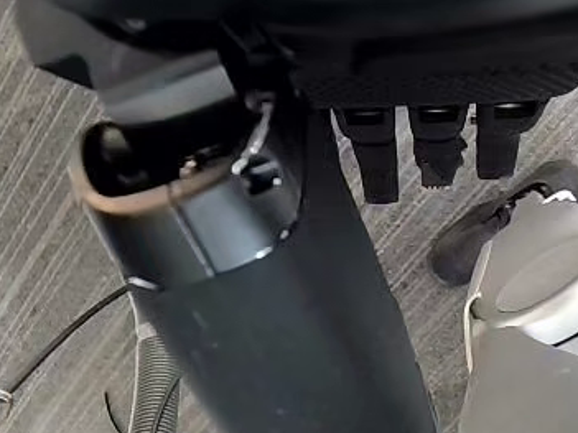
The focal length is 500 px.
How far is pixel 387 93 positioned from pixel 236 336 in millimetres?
42

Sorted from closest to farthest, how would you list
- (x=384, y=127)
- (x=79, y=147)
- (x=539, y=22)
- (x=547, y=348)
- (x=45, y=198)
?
(x=539, y=22)
(x=79, y=147)
(x=384, y=127)
(x=547, y=348)
(x=45, y=198)

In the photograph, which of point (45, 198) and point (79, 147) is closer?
point (79, 147)

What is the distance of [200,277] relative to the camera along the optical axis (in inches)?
2.74

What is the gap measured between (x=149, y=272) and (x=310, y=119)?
0.101ft

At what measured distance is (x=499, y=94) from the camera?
0.069 metres

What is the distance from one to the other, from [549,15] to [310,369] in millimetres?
60

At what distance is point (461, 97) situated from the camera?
0.071 meters

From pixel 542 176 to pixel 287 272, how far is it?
0.538 m

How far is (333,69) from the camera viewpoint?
2.56 inches

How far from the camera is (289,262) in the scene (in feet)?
0.236

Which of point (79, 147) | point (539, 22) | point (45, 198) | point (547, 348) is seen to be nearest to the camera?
point (539, 22)

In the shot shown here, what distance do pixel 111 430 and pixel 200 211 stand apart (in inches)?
36.10

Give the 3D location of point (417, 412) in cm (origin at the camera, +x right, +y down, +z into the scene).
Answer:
(2.6, 4.1, 9.8)

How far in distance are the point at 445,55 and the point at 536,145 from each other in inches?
21.54

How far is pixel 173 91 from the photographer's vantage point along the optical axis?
0.065 meters

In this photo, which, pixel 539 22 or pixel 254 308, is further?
pixel 254 308

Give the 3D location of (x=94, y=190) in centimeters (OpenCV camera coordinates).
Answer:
(-2.5, -0.3, 7.0)

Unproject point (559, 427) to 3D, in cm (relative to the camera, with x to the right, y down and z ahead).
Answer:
(8.0, 6.3, 13.6)

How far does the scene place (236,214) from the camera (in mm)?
67

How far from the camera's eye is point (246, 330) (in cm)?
7.4

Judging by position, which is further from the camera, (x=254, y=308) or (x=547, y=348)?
(x=547, y=348)

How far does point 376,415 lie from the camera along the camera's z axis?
0.089 metres
